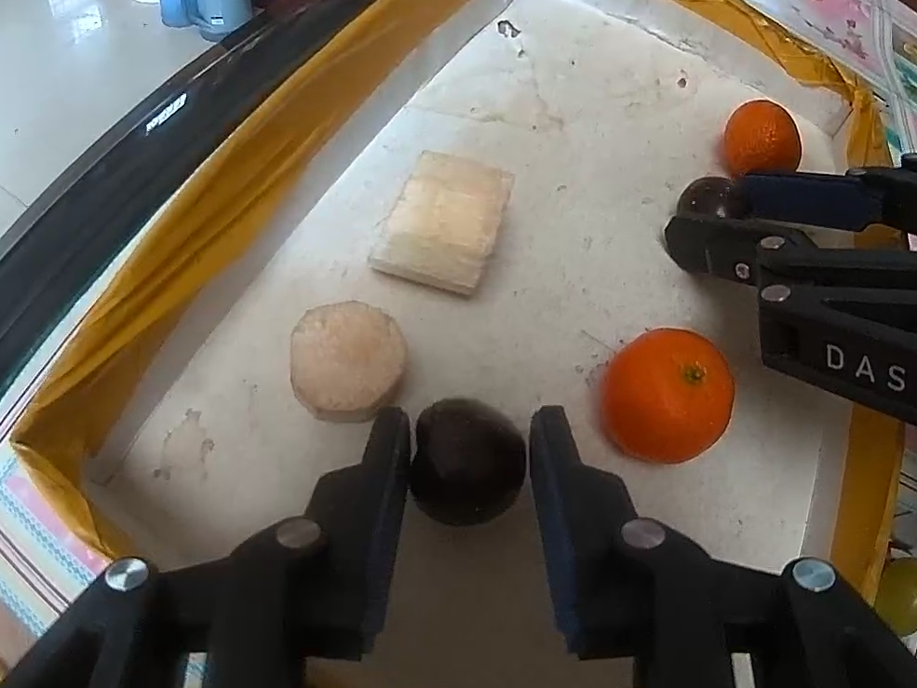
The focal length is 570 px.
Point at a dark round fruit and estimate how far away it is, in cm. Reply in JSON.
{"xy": [469, 462], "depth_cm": 11.1}
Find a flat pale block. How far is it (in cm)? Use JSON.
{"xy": [446, 222], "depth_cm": 14.3}
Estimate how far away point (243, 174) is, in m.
0.13
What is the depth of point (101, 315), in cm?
10.1
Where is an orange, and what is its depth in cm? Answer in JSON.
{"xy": [667, 395], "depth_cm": 12.8}
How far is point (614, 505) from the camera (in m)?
0.08
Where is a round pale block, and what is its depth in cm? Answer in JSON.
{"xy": [348, 357], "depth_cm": 13.3}
